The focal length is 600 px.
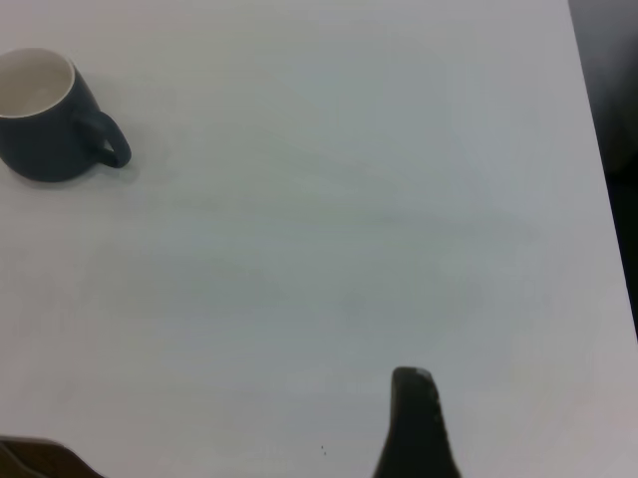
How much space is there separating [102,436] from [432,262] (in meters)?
0.297

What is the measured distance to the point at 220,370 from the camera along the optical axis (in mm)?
477

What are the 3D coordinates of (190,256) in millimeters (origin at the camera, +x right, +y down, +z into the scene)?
(-106, 11, 525)

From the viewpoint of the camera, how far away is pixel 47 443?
451 millimetres

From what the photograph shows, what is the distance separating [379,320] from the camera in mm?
499

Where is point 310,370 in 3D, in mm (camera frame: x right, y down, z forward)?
(-2, 100, 478)

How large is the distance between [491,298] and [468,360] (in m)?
0.060

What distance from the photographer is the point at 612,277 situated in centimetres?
52.1

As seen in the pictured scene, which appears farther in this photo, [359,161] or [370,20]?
[370,20]

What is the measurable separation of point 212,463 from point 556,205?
1.213 feet

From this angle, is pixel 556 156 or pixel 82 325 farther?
pixel 556 156

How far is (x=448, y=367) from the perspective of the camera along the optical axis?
48.1 centimetres

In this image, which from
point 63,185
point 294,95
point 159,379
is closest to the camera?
point 159,379

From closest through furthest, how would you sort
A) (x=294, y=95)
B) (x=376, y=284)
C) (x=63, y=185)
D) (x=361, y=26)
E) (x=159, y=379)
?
(x=159, y=379)
(x=376, y=284)
(x=63, y=185)
(x=294, y=95)
(x=361, y=26)

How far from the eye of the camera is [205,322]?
0.496 meters

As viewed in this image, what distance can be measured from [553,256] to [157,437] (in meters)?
0.359

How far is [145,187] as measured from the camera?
0.558 m

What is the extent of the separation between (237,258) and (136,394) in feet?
0.451

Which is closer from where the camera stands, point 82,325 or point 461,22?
point 82,325

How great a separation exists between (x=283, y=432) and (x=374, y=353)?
0.094 metres

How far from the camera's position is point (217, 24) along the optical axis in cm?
66.1

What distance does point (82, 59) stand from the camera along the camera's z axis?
0.633 m

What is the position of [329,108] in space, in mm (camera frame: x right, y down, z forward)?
(16, -136, 607)
